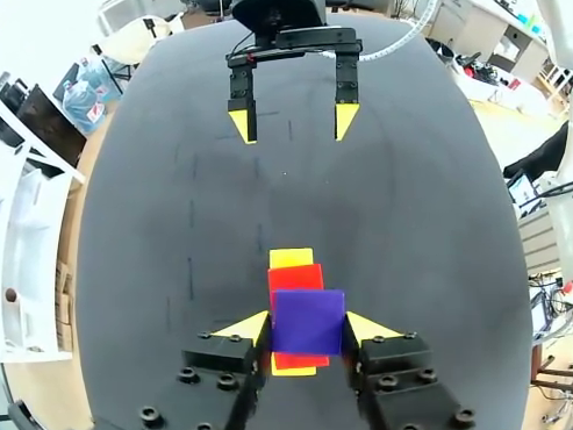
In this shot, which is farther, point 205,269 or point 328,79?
point 328,79

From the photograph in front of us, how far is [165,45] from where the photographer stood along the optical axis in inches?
17.67

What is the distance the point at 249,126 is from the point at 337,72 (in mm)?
101

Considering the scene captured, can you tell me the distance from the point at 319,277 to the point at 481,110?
200.6 cm

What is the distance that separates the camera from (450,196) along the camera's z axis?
272 millimetres

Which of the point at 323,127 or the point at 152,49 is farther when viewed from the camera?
the point at 152,49

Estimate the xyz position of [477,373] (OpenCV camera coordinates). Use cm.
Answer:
(23.7, 20.2, 18.9)

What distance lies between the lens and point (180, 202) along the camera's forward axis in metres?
0.290

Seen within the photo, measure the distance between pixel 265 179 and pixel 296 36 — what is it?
16.8cm

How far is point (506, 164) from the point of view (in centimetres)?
111.1

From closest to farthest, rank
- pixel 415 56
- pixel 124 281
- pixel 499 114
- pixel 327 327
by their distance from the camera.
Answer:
1. pixel 327 327
2. pixel 124 281
3. pixel 415 56
4. pixel 499 114

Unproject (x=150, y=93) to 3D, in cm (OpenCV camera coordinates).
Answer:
(-26.6, -23.3, 37.7)

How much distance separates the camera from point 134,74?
0.415 m

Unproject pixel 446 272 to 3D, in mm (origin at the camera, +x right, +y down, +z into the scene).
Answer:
(190, 68, 240)

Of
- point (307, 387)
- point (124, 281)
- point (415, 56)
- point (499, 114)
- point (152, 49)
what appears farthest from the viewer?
point (499, 114)

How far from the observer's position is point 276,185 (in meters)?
0.290

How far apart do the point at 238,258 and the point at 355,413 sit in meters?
0.219

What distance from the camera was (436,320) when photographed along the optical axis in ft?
0.729

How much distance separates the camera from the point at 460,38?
1056mm

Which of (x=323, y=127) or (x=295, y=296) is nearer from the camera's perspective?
(x=295, y=296)

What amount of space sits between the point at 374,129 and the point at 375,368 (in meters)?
0.315

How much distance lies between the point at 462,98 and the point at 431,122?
132 millimetres

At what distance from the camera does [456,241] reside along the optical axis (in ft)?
0.826
